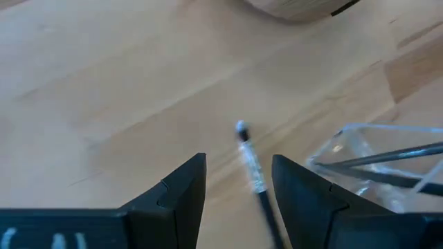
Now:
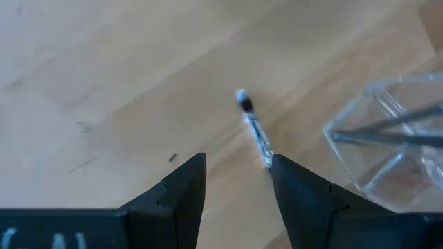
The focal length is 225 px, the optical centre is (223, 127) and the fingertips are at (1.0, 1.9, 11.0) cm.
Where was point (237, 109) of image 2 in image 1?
[234, 138]
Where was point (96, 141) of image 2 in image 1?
[98, 157]
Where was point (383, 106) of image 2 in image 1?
[355, 145]
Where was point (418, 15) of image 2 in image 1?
[384, 73]
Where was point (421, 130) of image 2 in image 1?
[383, 168]
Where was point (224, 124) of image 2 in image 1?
[221, 150]
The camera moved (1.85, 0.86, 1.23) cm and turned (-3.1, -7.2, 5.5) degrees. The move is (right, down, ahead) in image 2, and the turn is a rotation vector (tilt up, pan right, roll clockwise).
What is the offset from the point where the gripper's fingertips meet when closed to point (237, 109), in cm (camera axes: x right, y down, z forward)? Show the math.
In image 1: (234, 138)
Lens distortion: small
Without the rotation = (234, 138) rotated by (3.1, 7.2, -5.5) degrees = (263, 123)
Parallax in x = 263 − 237 = 26 px
Pixels from centre = 263 − 223 = 40 px
Depth = (focal length × move right − pixels from centre × move ahead) / parallax = (225 × 1.85 − 40 × 1.23) / 26 = (416.25 − 49.2) / 26 = 367.05 / 26 = 14.1 cm
Right of the camera = (x − centre x) × depth / focal length = (237 − 223) × 14.1 / 225 = 0.9 cm
Down from the camera = (y − centre y) × depth / focal length = (109 − 127) × 14.1 / 225 = -1.1 cm
Offset = (right, down, depth) − fingertips = (0.9, -1.1, 14.1) − (1.0, 1.9, 11.0) = (-0.1, -3.0, 3.1) cm
If I closed now, would that point be between the fingertips? no
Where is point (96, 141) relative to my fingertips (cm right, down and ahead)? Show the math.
In image 1: (98, 157)
Lens distortion: small
Without the rotation = (98, 157) rotated by (3.1, 7.2, -5.5) degrees = (136, 153)
Parallax in x = 136 − 96 = 40 px
Pixels from centre = 136 − 223 = -87 px
Depth = (focal length × move right − pixels from centre × move ahead) / parallax = (225 × 1.85 − (-87) × 1.23) / 40 = (416.25 − (-107.01)) / 40 = 523.26 / 40 = 13.1 cm
Right of the camera = (x − centre x) × depth / focal length = (96 − 223) × 13.1 / 225 = -7.4 cm
Down from the camera = (y − centre y) × depth / focal length = (141 − 127) × 13.1 / 225 = 0.8 cm
Offset = (right, down, depth) − fingertips = (-7.4, 0.8, 13.1) − (1.0, 1.9, 11.0) = (-8.4, -1.1, 2.1) cm
If I closed now, would that point be between the fingertips? no
